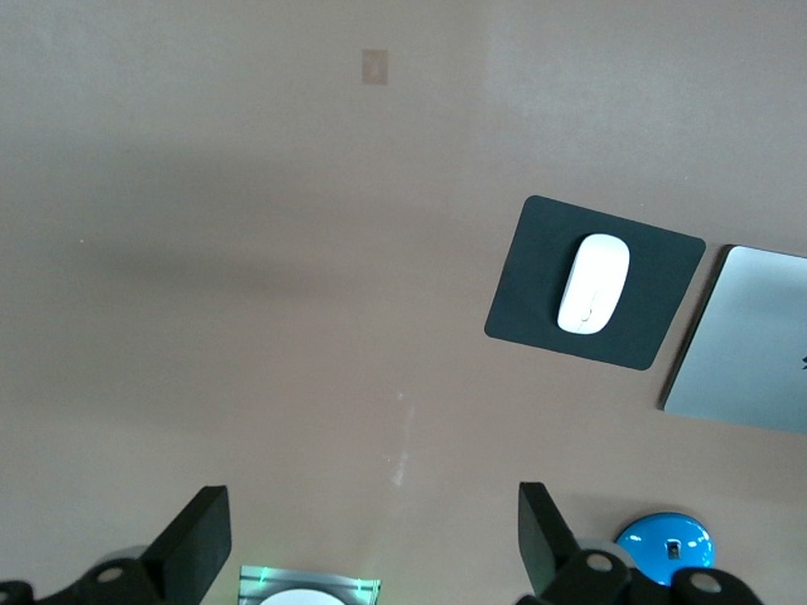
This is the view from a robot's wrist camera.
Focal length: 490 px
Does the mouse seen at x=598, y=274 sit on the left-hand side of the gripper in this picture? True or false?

false

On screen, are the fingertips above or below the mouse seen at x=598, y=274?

below

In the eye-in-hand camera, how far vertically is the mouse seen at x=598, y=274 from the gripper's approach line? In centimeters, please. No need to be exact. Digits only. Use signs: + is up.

7

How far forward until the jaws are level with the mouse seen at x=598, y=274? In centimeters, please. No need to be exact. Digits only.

35

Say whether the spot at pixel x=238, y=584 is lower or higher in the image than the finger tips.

lower

